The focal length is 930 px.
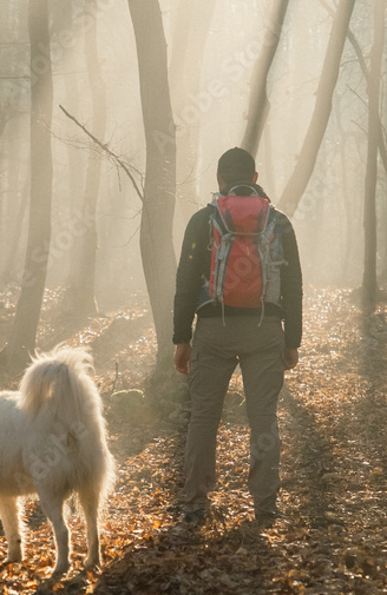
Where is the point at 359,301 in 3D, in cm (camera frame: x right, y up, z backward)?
(366, -7, -2096)

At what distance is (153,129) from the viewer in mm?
12373

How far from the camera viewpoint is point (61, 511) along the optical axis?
649 cm

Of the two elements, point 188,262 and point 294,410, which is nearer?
point 188,262

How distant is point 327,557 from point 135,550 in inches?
55.5

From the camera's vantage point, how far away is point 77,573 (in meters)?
6.51

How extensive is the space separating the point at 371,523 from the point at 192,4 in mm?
14350

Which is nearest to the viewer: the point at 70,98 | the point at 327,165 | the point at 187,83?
the point at 187,83

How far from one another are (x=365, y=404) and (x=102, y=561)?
676cm

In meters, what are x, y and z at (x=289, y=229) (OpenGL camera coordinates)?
(0.75, 0.54, -7.37)

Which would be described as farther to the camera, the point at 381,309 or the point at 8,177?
the point at 8,177

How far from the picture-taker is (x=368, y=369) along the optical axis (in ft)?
49.4

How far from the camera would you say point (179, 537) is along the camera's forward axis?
24.0 ft

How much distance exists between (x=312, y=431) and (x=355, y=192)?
39107 millimetres

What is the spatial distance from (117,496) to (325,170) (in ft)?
136

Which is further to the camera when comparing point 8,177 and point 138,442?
point 8,177

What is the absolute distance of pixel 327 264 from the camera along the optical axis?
53.7m

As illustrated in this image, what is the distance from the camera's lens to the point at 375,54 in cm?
2067

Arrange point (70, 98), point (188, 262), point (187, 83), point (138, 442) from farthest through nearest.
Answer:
1. point (70, 98)
2. point (187, 83)
3. point (138, 442)
4. point (188, 262)

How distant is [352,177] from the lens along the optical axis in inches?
2251

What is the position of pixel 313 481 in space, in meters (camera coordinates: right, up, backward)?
(1.20, -1.85, -9.51)

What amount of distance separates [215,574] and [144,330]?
39.2 ft

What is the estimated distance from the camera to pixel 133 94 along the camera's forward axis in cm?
3527
